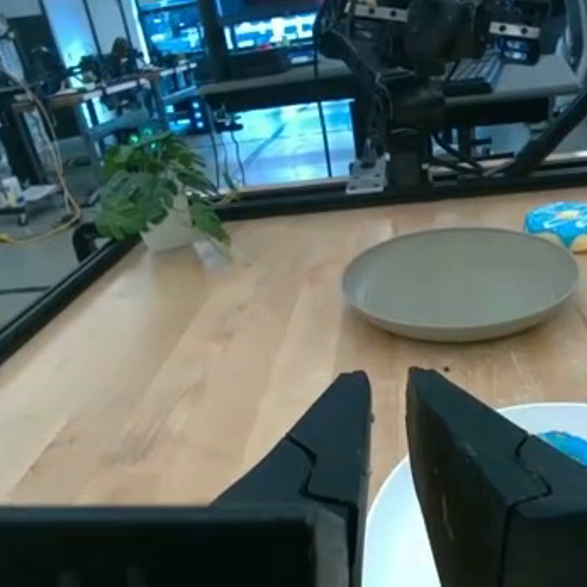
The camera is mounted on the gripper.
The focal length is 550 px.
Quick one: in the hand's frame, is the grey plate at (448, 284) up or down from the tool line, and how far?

109 mm down

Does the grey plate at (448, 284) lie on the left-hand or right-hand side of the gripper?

right

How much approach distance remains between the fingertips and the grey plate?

~363 mm

